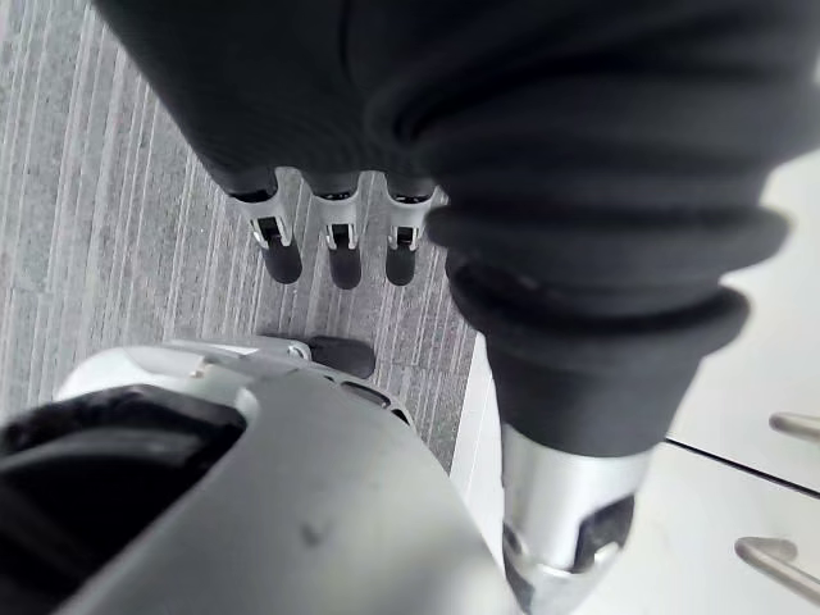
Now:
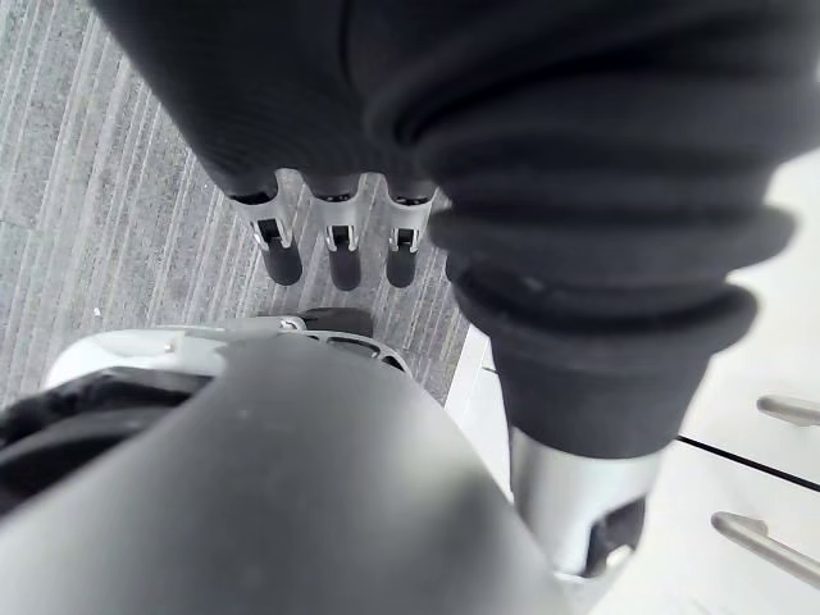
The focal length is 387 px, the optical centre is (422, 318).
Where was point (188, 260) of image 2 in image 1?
[190, 302]
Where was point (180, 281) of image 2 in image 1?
[184, 323]
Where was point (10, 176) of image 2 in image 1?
[10, 240]
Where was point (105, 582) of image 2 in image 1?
out of view
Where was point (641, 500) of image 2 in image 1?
on the gripper
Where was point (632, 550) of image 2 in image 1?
on the gripper
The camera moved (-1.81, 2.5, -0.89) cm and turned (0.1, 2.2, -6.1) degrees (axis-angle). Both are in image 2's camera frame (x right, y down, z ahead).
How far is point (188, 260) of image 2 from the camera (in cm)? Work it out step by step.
In image 1: (190, 302)
Lens distortion: small
Without the rotation = (190, 302) rotated by (-0.1, -2.2, 6.1) degrees = (172, 276)
Shift in x = 172 - 188 = -16 px
Pixels from centre = 172 - 422 = -250 px
Depth = (focal length × move right - pixels from centre × move ahead) / shift = (387 × (-1.81) - (-250) × (-0.89)) / (-16) = (-700.47 - 222.5) / (-16) = -922.97 / (-16) = 57.7 cm
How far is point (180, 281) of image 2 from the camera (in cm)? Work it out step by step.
In image 1: (184, 323)
Lens distortion: small
Without the rotation = (184, 323) rotated by (-0.1, -2.2, 6.1) degrees = (164, 297)
Shift in x = 164 - 180 = -16 px
Pixels from centre = 164 - 422 = -258 px
Depth = (focal length × move right - pixels from centre × move ahead) / shift = (387 × (-1.81) - (-258) × (-0.89)) / (-16) = (-700.47 - 229.62) / (-16) = -930.09 / (-16) = 58.1 cm
